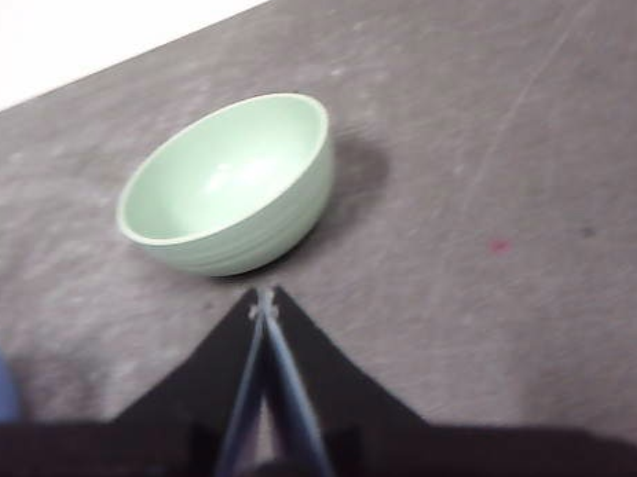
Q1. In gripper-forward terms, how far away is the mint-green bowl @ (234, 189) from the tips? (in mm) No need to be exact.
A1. Along where the gripper points, the separation between its tips and the mint-green bowl @ (234, 189) is 261 millimetres.

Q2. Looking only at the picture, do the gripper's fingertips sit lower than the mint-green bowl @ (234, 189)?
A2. Yes.

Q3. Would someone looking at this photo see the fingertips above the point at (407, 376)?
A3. Yes.

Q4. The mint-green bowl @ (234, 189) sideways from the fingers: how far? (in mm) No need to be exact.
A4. The lateral move that lines the hand up with the mint-green bowl @ (234, 189) is 19 millimetres left.

